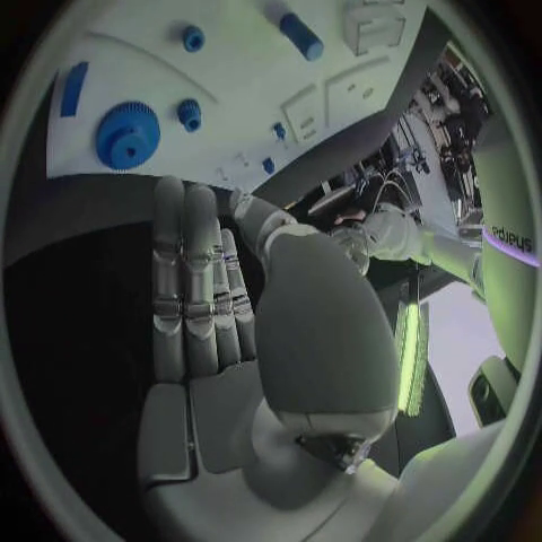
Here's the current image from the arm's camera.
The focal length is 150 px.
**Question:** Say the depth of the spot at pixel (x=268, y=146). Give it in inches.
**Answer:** Estimated at 9.2 inches.

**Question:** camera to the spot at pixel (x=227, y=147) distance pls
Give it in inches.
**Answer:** Depth: 7.4 inches.

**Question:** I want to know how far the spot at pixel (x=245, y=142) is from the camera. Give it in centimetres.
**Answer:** 19.9 centimetres or so.

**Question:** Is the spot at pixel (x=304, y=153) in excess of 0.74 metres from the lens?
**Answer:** No.

